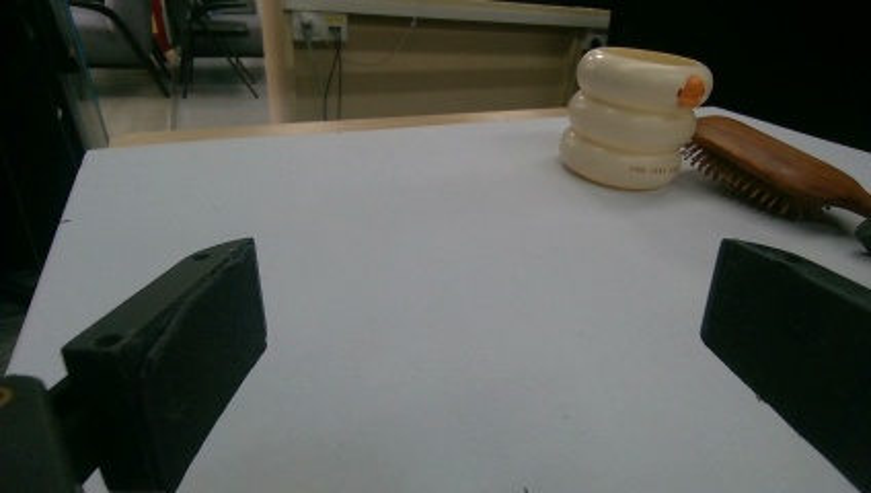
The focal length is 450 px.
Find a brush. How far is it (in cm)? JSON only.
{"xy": [767, 163], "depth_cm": 34.3}
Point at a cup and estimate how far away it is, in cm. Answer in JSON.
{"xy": [629, 116], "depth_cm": 33.1}
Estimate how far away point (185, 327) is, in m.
0.068
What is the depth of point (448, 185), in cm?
34.1
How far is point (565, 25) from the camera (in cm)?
178.5
